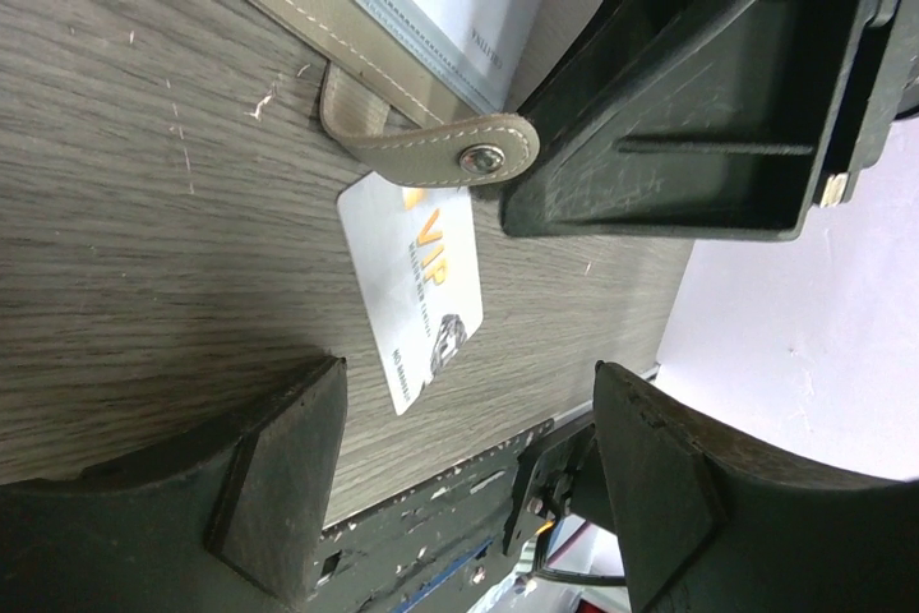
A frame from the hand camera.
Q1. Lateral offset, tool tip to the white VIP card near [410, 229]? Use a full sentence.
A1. To be in line with the white VIP card near [410, 229], the fingertips should slide 1.7cm left.

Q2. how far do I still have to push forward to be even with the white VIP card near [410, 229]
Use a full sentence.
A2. Along where the gripper points, the separation between its tips and the white VIP card near [410, 229] is 3.9cm.

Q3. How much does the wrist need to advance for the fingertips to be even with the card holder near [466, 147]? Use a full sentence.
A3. Depth-wise, along the approach, the card holder near [466, 147] lies in front of the fingers by 1.6cm.

